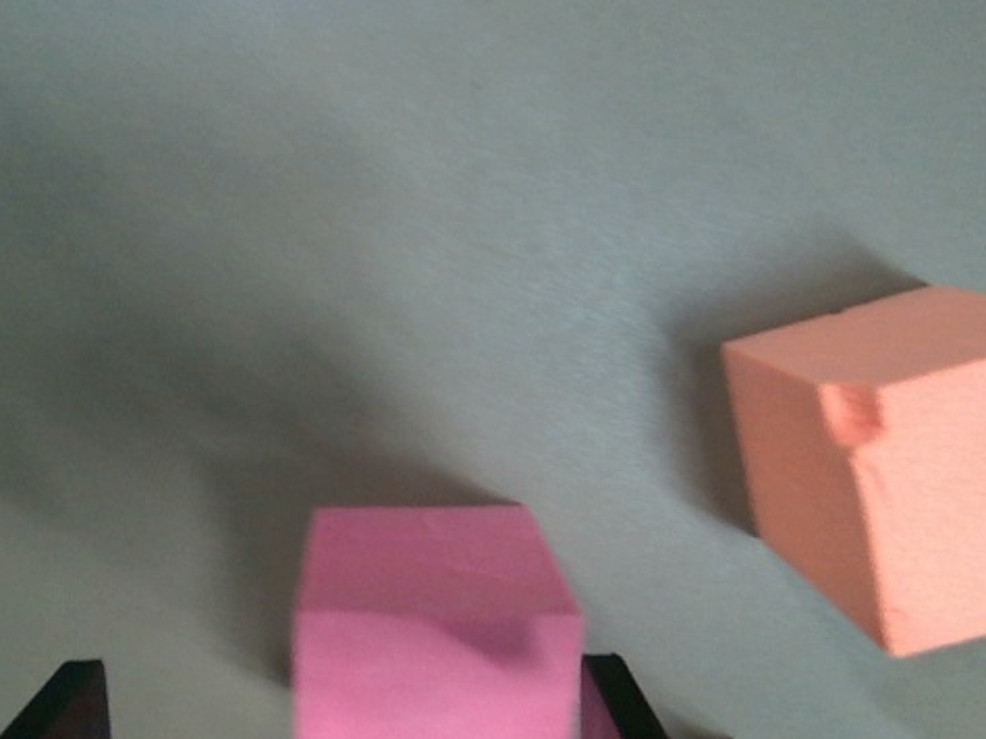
Question: Would a gripper moving from the orange block @ (x=899, y=414) to the pink block @ (x=439, y=625) need to go rightward in the frame?
Options: yes | no
Answer: no

Question: If a detector's box slid from the orange block @ (x=899, y=414) onto the pink block @ (x=439, y=625) by mistake, did it slide right or left?
Options: left | right
Answer: left

Question: If this image were a map with north pointing down, which of the pink block @ (x=439, y=625) or the orange block @ (x=899, y=414) would lie further north?
Options: the pink block | the orange block
Answer: the pink block

Question: If you slide a sheet of paper down over the printed photo from its top edge, which of the pink block @ (x=439, y=625) or the orange block @ (x=899, y=414) gets hidden first?
Options: the pink block | the orange block
Answer: the orange block

